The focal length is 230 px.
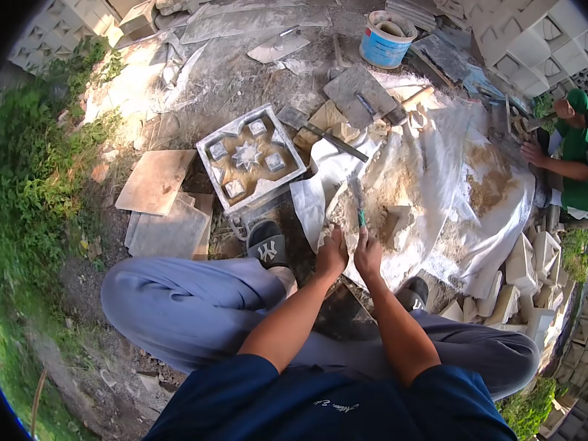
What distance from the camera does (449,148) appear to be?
25.29 inches

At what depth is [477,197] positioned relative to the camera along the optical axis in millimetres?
636

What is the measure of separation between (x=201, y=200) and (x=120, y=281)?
1.447ft

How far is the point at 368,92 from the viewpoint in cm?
62.8

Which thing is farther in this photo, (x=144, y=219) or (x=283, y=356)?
(x=144, y=219)

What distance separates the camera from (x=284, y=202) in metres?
0.677

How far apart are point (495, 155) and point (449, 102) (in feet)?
0.997

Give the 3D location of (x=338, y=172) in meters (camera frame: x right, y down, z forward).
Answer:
(0.131, -0.143, 0.651)

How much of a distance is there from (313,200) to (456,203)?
0.514m

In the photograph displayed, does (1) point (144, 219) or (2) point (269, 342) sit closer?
(2) point (269, 342)

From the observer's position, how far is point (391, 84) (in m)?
0.632

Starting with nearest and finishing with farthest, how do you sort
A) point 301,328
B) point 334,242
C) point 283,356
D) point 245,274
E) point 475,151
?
point 283,356 < point 301,328 < point 245,274 < point 334,242 < point 475,151

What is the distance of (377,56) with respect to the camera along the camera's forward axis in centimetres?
63.9

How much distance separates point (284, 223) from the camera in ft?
2.242

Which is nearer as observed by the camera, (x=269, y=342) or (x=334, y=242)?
(x=269, y=342)

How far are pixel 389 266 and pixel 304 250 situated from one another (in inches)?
10.49

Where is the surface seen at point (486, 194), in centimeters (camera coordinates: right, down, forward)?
(74.4, -11.1, 64.2)

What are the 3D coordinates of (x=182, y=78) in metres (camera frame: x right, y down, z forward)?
(-0.462, -0.577, 0.706)

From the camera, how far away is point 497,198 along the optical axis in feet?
2.073

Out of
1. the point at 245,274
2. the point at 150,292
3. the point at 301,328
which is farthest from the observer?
the point at 245,274

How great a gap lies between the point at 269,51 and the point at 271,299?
0.893 meters

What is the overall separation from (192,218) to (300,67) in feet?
2.140

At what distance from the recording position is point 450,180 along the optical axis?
0.622m
